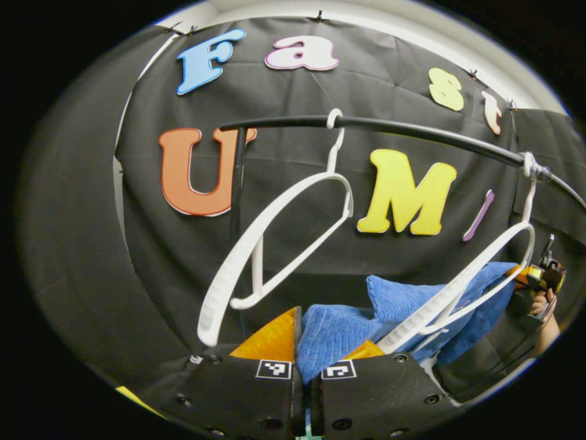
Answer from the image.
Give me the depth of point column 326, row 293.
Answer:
~57.0 centimetres
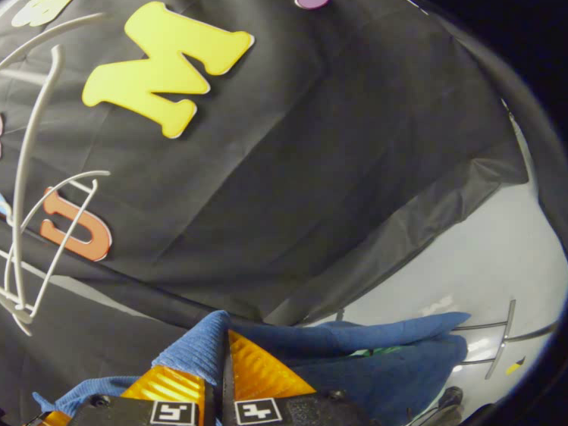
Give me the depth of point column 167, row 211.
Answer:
~62.6 centimetres
